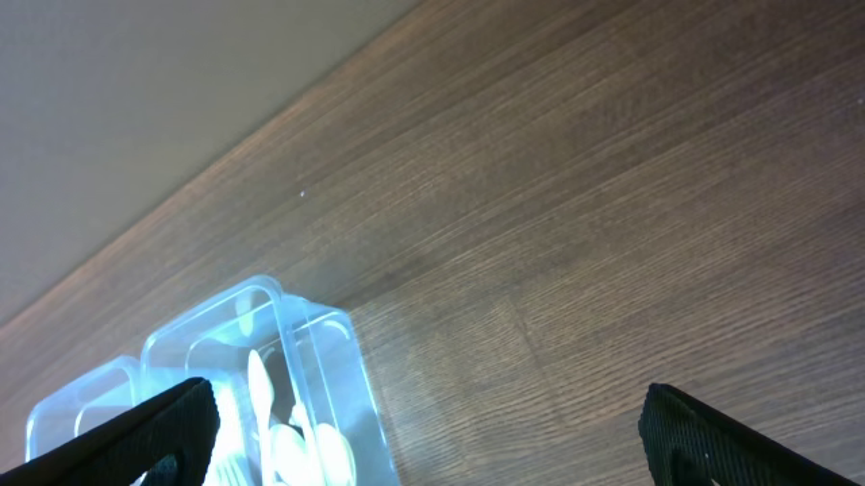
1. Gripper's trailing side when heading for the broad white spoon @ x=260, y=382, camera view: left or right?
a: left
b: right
b
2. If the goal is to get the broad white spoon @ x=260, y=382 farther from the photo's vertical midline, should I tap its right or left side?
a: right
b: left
a
